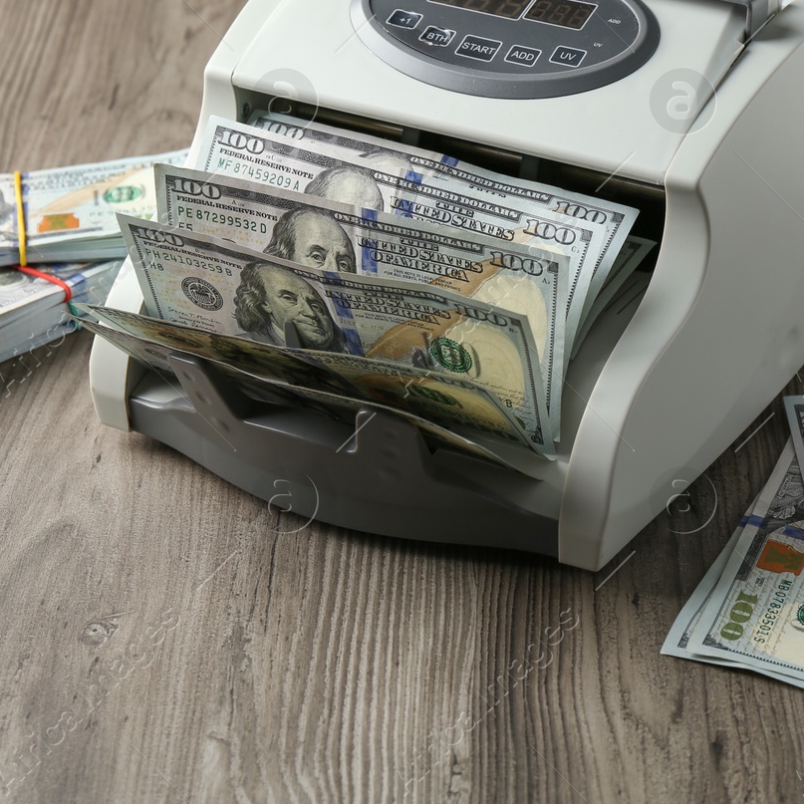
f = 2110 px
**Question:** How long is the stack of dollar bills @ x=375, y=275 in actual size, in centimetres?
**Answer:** 16.2

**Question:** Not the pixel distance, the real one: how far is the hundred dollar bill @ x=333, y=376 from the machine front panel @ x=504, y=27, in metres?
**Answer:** 0.136

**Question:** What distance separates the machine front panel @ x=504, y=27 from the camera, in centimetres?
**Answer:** 73.1

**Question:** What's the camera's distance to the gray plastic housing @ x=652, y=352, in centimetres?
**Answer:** 68.4

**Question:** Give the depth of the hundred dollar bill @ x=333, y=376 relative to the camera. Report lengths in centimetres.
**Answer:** 69.9

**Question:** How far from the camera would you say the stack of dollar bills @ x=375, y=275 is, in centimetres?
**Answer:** 67.3

